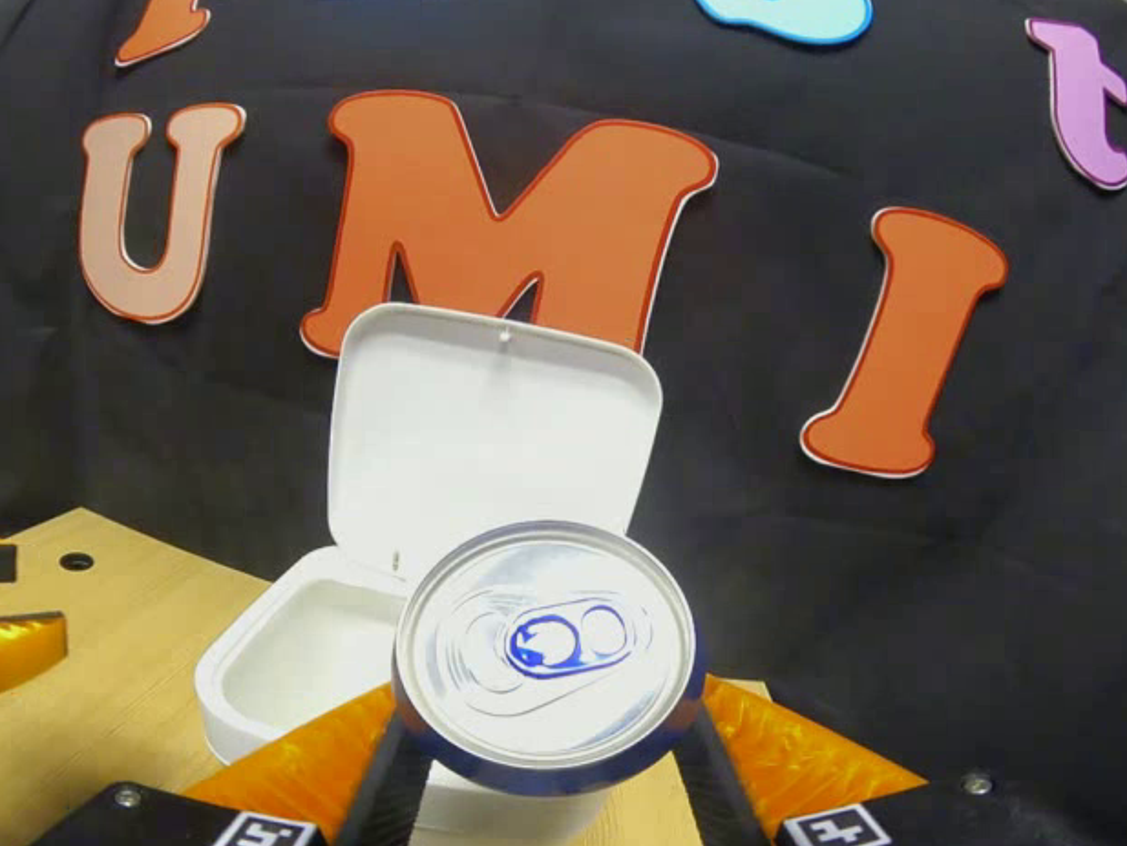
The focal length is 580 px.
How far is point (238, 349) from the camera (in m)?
0.51
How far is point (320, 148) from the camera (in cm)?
43.0
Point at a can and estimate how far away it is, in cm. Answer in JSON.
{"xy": [548, 667], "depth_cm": 10.9}
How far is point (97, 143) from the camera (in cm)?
45.0
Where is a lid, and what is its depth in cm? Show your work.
Location: (492, 408)
Edge pixels: (331, 428), (641, 480)
Apparent size = √((641 - 331)² + (480 - 428)²) = 314 px
Actual size ≈ 19.0 cm
Depth = focal length × actual size / apparent size = 580 × 19.0 / 314 = 35.1 cm
